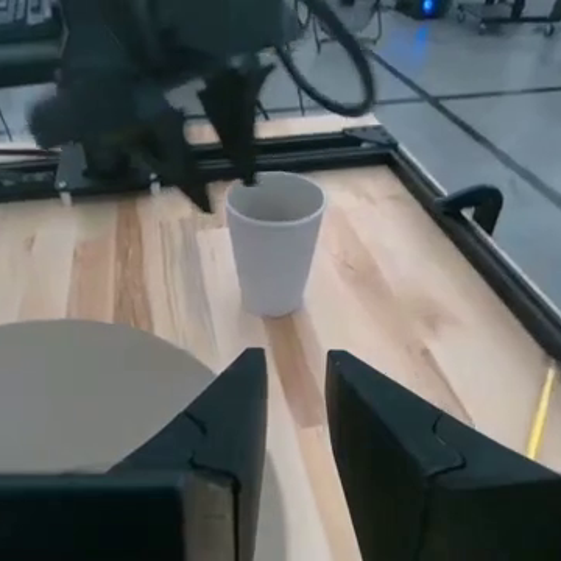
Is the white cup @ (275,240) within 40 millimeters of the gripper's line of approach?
No
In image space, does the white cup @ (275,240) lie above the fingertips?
Yes
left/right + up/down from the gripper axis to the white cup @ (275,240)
8 millimeters right, then 51 millimeters down
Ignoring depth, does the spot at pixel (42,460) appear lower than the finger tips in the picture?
Yes
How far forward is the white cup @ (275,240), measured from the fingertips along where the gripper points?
280 millimeters
